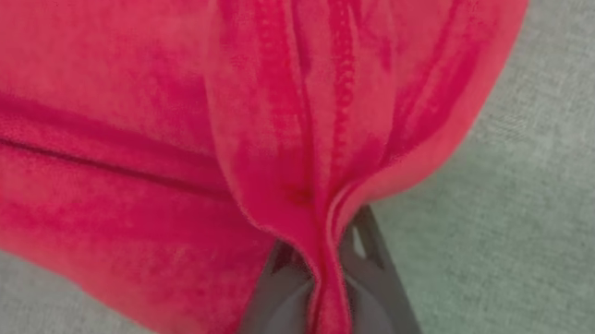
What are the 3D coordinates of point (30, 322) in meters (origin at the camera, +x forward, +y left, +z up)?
(0.147, 0.082, -0.048)

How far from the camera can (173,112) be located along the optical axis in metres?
0.122

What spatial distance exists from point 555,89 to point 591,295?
61mm

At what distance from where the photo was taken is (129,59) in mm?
124

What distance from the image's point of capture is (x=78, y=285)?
5.64 inches

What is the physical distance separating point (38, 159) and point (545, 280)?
15.0cm

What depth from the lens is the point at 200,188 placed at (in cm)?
12.7

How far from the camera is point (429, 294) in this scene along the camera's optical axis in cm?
13.5

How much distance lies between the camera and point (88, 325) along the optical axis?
146mm

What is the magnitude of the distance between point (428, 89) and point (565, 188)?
0.054 metres

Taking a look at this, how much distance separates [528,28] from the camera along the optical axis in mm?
128

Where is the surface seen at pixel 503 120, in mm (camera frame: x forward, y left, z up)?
(130, -60, 14)

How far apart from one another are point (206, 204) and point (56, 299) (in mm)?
61

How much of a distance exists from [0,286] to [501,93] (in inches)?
6.41

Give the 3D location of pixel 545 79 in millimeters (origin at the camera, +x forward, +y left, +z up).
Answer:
(129, -73, 26)

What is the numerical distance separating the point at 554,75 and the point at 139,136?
4.78 inches

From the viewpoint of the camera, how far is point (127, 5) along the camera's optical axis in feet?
0.404

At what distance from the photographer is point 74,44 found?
126 mm
